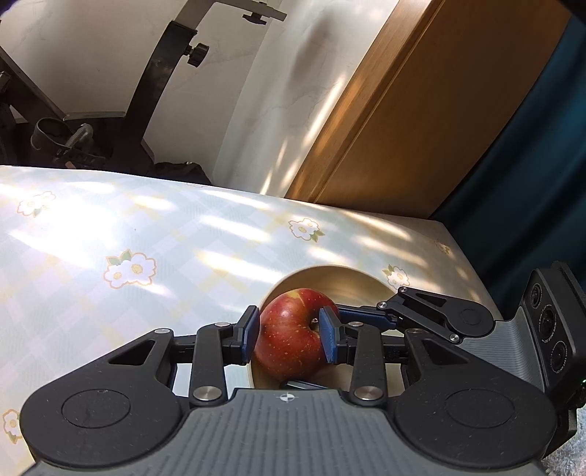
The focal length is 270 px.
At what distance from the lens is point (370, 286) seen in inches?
10.70

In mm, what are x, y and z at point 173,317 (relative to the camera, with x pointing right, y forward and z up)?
(-88, 191, -53)

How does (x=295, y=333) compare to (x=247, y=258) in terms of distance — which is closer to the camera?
(x=295, y=333)

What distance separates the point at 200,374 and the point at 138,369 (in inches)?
0.75

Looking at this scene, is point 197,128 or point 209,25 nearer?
point 209,25

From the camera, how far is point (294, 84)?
482 millimetres

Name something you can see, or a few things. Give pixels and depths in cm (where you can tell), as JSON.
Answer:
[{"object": "flowered tablecloth", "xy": [146, 226], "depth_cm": 23.2}, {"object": "dark blue curtain", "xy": [530, 164]}, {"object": "wooden door", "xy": [403, 128], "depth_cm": 33.7}, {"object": "red apple", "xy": [289, 340], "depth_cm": 14.7}, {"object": "exercise bike", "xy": [165, 73], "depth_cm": 43.3}, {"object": "beige bowl", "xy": [352, 281], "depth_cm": 26.9}]

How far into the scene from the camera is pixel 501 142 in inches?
15.74

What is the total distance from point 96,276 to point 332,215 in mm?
300

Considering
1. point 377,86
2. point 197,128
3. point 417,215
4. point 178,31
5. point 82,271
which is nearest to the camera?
point 82,271

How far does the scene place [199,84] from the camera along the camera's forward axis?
2.321 feet

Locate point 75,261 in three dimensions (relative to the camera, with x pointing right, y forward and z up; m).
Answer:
(-0.177, 0.176, -0.012)

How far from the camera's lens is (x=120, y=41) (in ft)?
1.644

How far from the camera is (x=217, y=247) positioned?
25.3cm

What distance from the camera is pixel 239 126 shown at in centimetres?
76.2

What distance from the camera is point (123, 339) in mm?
161

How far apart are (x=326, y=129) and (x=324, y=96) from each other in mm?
71

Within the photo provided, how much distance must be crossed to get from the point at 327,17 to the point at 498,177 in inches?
18.76
